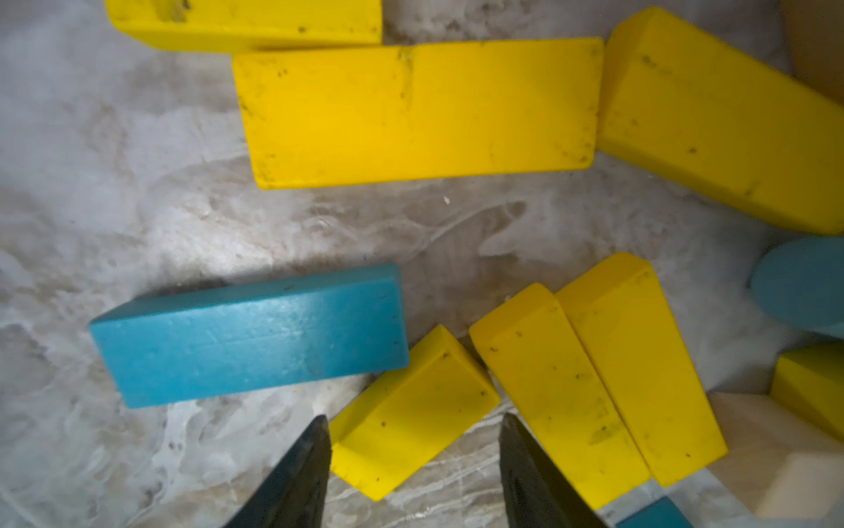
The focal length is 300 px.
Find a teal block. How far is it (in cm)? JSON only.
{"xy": [230, 339], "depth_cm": 8.8}
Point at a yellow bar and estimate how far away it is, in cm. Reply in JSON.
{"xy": [529, 347], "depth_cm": 9.7}
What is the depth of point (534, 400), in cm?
10.3
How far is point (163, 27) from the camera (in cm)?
6.7
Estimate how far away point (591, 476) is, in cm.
11.5
